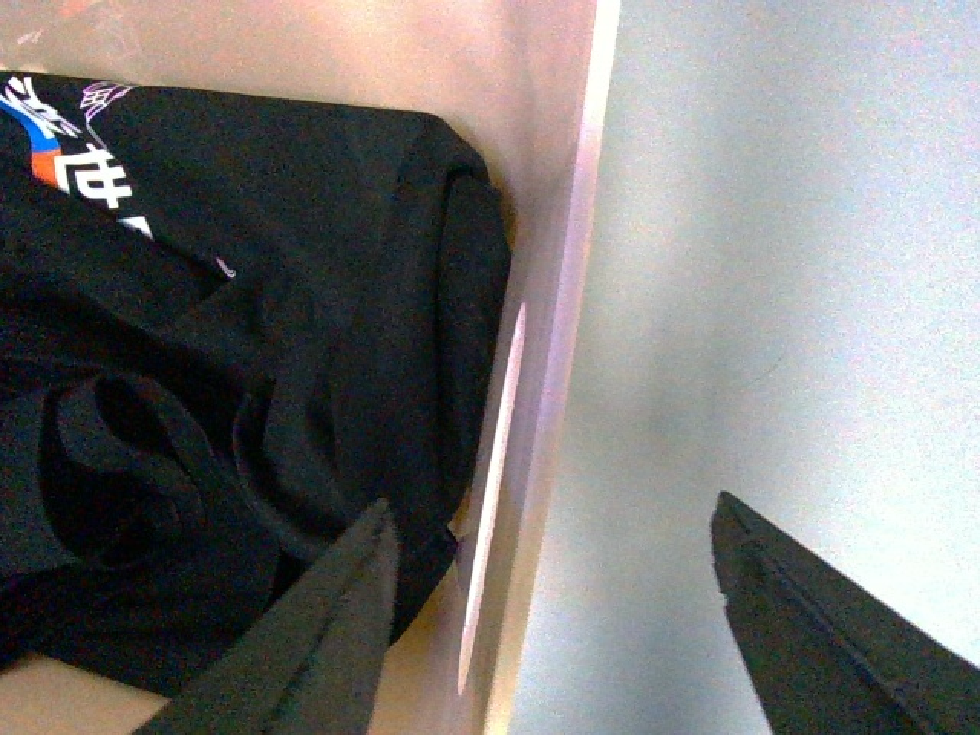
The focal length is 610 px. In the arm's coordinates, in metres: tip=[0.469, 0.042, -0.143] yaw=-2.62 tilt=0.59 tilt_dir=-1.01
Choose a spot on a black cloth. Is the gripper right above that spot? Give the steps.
Black cloth: pixel (230, 339)
Going straight down, the gripper lands at: (538, 511)
Error right in the picture ≈ -0.111 m
Error up in the picture ≈ 0.043 m
Picture right, in the arm's axes = (cos(yaw), sin(yaw)) = (cos(-2.62), sin(-2.62)) = (-0.867, -0.498)
Picture up, in the arm's axes = (-sin(yaw), cos(yaw)) = (0.498, -0.867)
Move = error right × picture right + error up × picture up = -0.111 × (-0.867, -0.498) + 0.043 × (0.498, -0.867) = (0.118, 0.018) m
Goal = tip + move = (0.469, 0.042) + (0.118, 0.018) = (0.587, 0.060) m
Length of the move = √(0.118² + 0.018²) = 0.119 m
Lined up (within 0.02 m)? 0.119 ≥ 0.02, so no
